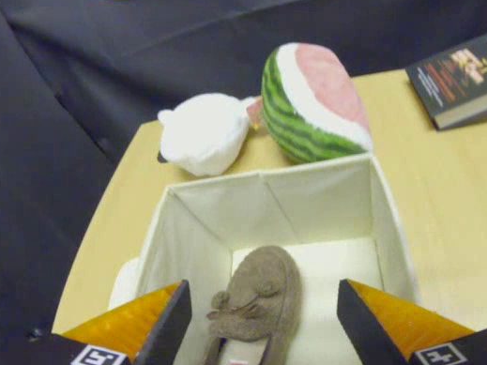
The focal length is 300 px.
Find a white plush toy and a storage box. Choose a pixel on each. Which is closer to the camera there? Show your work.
White plush toy: pixel (207, 124), depth ~ 46.4 cm
Storage box: pixel (311, 208), depth ~ 28.4 cm
Depths: 28.4 < 46.4
Closer: storage box
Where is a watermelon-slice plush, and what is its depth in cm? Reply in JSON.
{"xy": [311, 108], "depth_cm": 37.9}
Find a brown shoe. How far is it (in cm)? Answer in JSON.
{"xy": [257, 307], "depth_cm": 26.7}
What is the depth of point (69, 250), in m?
0.75
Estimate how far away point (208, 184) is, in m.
0.27
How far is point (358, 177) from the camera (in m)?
0.24
